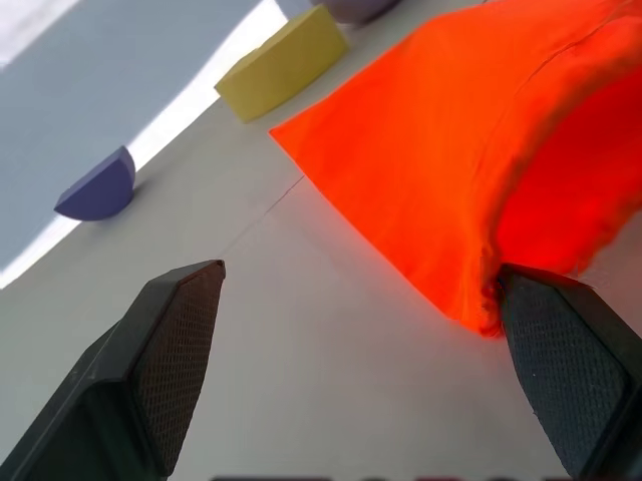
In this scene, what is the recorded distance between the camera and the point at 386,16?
42.1 centimetres

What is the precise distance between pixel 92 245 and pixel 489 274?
0.50 m

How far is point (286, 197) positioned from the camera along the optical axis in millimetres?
272

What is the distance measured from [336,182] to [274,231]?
55 mm

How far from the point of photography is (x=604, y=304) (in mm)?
70

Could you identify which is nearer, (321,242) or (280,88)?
(321,242)

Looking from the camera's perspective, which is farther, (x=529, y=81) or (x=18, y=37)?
(x=18, y=37)

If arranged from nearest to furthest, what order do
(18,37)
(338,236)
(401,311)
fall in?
(401,311)
(338,236)
(18,37)

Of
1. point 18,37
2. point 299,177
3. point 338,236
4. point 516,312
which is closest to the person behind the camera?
point 516,312

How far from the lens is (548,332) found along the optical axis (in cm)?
7.5

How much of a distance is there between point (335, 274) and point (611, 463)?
13.6 cm

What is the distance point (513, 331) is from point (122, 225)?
46.2cm

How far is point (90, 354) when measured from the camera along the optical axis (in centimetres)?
6.2

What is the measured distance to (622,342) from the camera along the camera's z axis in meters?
0.06

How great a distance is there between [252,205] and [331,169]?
0.09 m

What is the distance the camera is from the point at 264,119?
42.4 centimetres

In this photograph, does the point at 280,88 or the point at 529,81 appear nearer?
the point at 529,81

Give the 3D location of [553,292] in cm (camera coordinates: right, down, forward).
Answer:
(4.4, 0.9, 7.4)

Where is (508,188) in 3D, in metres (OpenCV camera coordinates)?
(0.042, -0.012, 0.089)

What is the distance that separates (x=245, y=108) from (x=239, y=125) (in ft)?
0.10

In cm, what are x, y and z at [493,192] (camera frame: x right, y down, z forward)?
(3.9, -1.1, 9.1)

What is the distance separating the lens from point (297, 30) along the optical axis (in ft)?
1.25

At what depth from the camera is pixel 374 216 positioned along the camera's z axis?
19.5 centimetres
